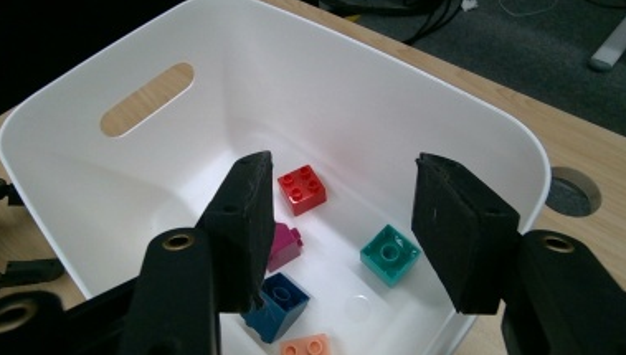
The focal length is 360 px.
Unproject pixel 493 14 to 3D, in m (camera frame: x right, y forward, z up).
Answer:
(0.751, 1.472, 0.683)

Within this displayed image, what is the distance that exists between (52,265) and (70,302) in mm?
35

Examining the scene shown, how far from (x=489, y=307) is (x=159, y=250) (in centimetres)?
7.2

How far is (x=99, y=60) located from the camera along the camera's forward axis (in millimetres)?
236

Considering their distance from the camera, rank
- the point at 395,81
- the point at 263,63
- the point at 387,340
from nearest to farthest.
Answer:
1. the point at 395,81
2. the point at 387,340
3. the point at 263,63

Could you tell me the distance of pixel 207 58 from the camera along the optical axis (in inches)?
11.43

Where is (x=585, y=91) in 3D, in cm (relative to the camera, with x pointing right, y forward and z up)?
(92.4, 119.9, 29.2)

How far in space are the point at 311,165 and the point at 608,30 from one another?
161.5 centimetres

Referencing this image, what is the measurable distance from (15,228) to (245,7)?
30.9 centimetres

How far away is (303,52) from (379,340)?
210mm

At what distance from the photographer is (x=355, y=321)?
0.864ft

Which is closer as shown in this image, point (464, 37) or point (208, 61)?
point (208, 61)

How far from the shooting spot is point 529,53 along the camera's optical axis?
4.355 feet

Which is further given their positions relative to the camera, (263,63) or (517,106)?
(517,106)

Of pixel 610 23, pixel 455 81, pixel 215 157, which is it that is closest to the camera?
pixel 215 157

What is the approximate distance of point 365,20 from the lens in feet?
5.045

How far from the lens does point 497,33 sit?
4.601 ft

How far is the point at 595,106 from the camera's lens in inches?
45.69

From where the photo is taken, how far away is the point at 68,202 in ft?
0.729

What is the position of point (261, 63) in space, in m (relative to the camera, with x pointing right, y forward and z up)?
(-0.042, 0.293, 0.094)

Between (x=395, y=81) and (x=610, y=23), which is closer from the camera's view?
(x=395, y=81)

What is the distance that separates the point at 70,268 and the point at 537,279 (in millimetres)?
166

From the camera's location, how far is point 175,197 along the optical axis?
0.333m
